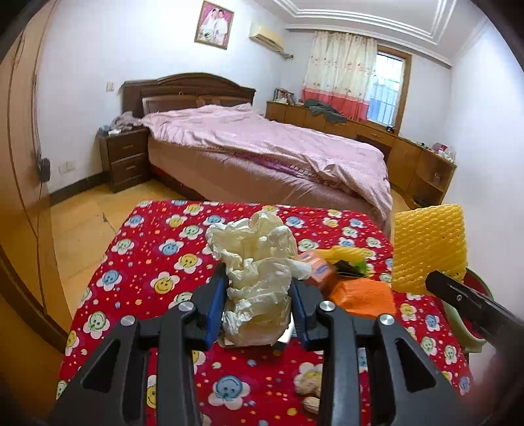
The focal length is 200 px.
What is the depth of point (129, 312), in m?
0.188
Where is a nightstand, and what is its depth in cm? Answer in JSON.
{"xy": [124, 151], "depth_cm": 136.2}
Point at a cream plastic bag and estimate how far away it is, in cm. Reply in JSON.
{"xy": [257, 249], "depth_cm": 10.7}
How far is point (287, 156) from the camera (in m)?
0.991
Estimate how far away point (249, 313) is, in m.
0.089
